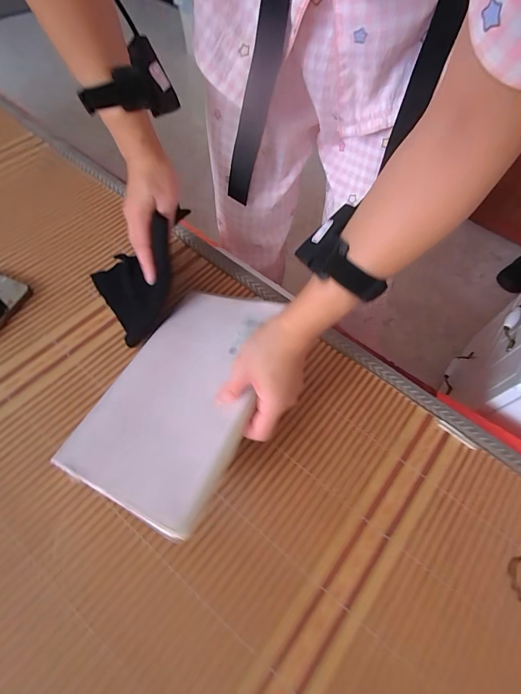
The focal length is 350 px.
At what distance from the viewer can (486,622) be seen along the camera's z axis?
33.3 cm

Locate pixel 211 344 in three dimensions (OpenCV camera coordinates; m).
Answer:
(-0.057, -0.004, 0.416)

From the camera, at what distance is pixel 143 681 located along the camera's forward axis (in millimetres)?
313

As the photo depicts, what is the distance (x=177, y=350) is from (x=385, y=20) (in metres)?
0.385

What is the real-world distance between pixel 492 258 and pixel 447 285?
0.547 feet

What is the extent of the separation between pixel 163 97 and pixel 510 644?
667 mm

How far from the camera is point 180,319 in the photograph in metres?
0.451

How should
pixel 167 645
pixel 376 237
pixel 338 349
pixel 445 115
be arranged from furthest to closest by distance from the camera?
pixel 338 349 > pixel 167 645 > pixel 376 237 > pixel 445 115

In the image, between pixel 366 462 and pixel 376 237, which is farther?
pixel 366 462

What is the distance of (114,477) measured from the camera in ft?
1.131

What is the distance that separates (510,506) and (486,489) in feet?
0.092

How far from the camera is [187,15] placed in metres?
1.558

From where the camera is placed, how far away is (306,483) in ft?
1.290

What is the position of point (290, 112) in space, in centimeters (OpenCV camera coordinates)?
(3.8, -29.2, 43.4)

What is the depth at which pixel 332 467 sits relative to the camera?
401mm

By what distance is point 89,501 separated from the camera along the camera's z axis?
0.382 m

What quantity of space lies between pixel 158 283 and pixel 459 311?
38.63 inches

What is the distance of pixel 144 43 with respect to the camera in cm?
37.6

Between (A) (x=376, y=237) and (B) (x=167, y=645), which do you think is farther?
(B) (x=167, y=645)

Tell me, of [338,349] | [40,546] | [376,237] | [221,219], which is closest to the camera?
[376,237]

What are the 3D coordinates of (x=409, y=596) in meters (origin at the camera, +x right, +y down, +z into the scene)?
(0.148, 0.248, 0.344)

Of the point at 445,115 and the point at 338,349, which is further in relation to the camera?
the point at 338,349

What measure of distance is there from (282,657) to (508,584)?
0.238 metres
